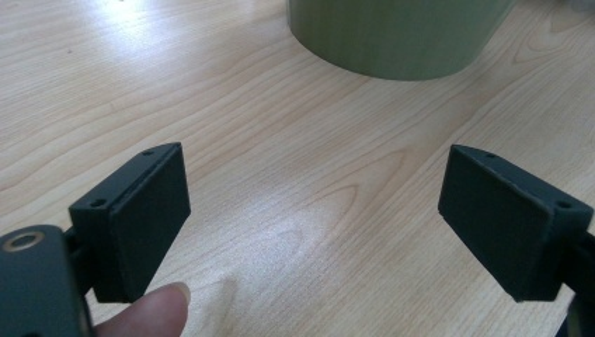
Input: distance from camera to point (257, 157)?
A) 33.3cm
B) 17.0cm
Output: B) 17.0cm
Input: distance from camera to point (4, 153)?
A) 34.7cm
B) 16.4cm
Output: B) 16.4cm
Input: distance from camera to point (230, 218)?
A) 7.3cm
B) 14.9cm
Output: B) 14.9cm
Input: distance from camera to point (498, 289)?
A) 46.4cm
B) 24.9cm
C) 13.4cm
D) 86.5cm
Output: C) 13.4cm
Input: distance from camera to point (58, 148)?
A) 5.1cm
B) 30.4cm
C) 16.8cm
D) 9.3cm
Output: C) 16.8cm
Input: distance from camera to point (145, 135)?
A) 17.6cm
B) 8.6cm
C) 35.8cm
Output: A) 17.6cm
